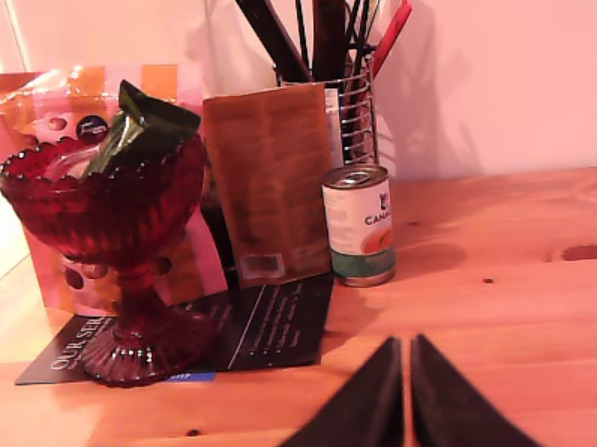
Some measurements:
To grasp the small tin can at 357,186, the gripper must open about 5.0 cm.
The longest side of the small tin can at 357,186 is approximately 9.9 cm.
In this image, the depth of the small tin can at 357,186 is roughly 51.9 cm.
